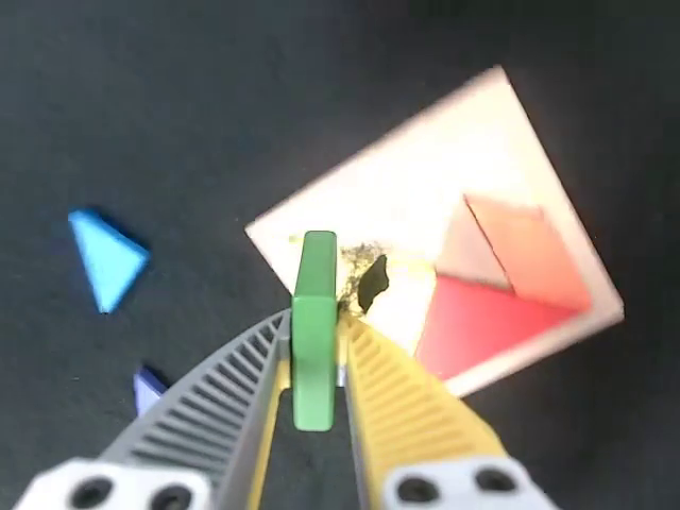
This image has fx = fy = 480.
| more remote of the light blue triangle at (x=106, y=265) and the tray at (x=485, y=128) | The light blue triangle |
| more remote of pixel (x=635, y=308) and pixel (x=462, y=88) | Pixel (x=635, y=308) |
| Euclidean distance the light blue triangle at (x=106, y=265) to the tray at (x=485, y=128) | 169 mm |
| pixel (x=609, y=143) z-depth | 189 mm |
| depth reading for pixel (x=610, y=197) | 196 mm |
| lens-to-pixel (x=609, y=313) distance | 211 mm |
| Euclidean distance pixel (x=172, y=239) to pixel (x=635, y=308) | 205 mm |
